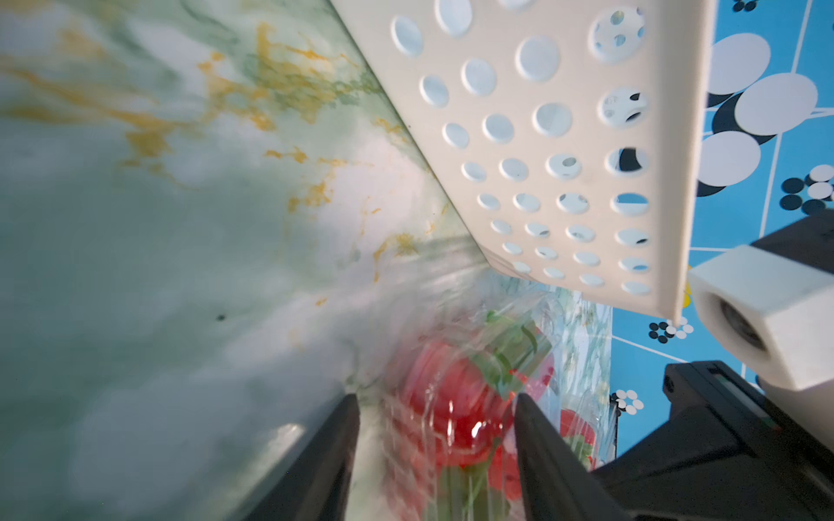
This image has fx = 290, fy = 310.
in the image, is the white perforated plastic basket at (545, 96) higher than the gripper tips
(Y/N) Y.
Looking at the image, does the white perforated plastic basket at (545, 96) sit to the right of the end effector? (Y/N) Y.
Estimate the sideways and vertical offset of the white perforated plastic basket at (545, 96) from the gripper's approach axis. Right 2.9 cm / up 8.6 cm.
